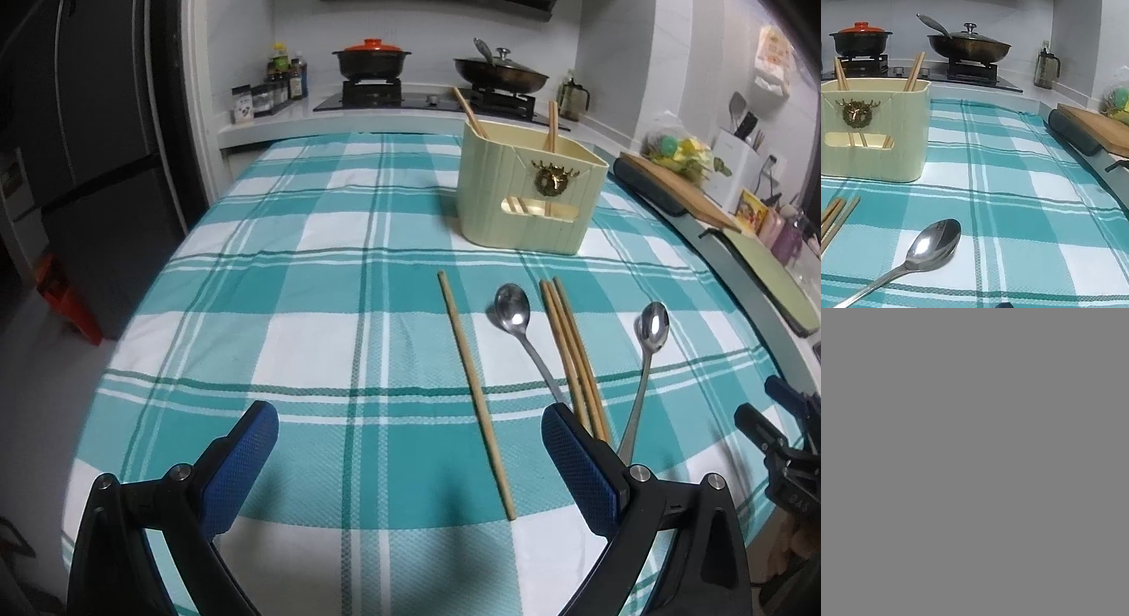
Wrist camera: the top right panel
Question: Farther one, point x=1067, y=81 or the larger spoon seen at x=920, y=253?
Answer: point x=1067, y=81

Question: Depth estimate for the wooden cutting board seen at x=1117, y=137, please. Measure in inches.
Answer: 20.6 in

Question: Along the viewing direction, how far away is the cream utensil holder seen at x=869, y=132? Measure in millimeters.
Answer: 334 mm

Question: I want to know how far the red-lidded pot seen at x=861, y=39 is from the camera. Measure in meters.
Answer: 0.945 m

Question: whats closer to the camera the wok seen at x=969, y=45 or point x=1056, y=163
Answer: point x=1056, y=163

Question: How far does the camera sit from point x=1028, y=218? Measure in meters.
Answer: 0.335 m

